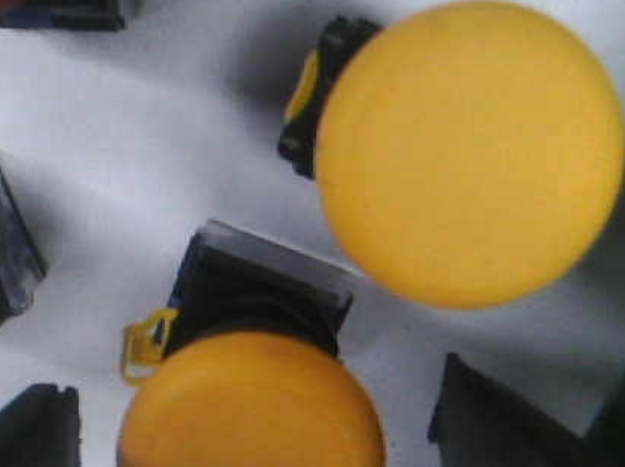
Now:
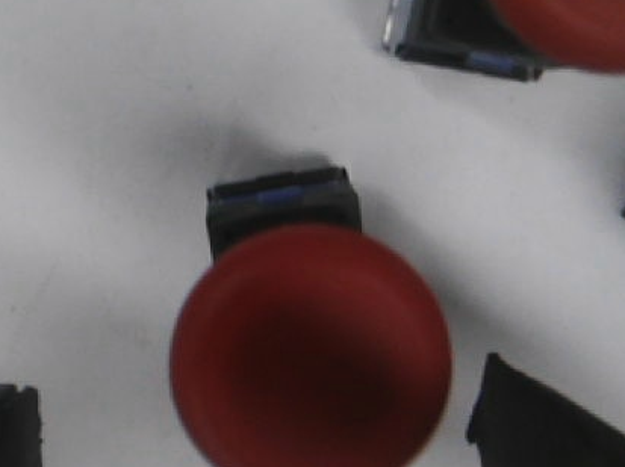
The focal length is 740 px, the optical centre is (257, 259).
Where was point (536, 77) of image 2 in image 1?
[123, 25]
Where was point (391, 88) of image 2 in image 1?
[22, 54]
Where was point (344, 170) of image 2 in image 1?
out of view
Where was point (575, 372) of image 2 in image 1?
hidden
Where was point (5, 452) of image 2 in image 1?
on the gripper
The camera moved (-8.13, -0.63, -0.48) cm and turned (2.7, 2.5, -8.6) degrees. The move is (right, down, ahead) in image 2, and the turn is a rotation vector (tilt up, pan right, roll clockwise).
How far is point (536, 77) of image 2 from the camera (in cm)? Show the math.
In image 1: (123, 25)
Lens distortion: small
Without the rotation = (123, 25) rotated by (-2.7, -2.5, 8.6) degrees = (125, 41)
Shift in x = 125 - 536 = -411 px
Pixels from centre = 125 - 257 = -132 px
Depth = (focal length * move right - pixels from centre * move ahead) / shift = (740 * (-8.13) - (-132) * (-0.48)) / (-411) = (-6016.2 - 63.36) / (-411) = -6079.56 / (-411) = 14.8 cm
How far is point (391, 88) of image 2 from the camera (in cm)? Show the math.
In image 1: (22, 54)
Lens distortion: small
Without the rotation = (22, 54) rotated by (-2.7, -2.5, 8.6) degrees = (20, 53)
Shift in x = 20 - 391 = -371 px
Pixels from centre = 20 - 257 = -237 px
Depth = (focal length * move right - pixels from centre * move ahead) / shift = (740 * (-8.13) - (-237) * (-0.48)) / (-371) = (-6016.2 - 113.76) / (-371) = -6129.96 / (-371) = 16.5 cm
